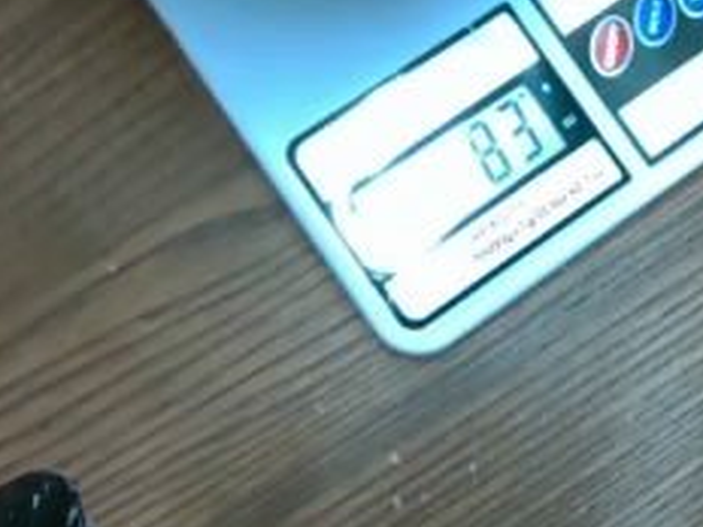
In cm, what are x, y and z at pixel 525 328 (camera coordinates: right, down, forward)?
(4.5, 1.7, 25.4)

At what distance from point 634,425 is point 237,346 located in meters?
0.10

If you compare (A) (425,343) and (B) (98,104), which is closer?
(A) (425,343)

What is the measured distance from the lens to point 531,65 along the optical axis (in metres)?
0.24

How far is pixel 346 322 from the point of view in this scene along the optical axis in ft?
0.86

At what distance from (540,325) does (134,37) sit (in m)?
0.13

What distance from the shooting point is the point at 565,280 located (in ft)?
0.83

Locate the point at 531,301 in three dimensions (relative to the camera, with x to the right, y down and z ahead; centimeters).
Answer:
(4.7, 1.0, 25.5)

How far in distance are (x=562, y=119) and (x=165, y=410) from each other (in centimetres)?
12.3

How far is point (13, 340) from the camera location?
0.27 m

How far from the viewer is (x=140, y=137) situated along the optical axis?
276 mm

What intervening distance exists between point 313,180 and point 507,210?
4.8cm

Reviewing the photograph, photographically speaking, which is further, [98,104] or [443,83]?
[98,104]

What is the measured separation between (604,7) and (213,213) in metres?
0.12

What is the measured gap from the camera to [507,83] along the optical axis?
0.804 feet

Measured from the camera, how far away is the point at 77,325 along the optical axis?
271 mm

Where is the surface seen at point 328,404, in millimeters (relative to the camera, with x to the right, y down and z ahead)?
(-4, 35, 259)

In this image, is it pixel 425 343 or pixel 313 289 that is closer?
pixel 425 343

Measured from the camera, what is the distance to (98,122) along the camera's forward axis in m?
0.28

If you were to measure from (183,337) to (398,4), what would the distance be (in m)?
0.10

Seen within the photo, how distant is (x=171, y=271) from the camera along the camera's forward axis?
26.9 cm
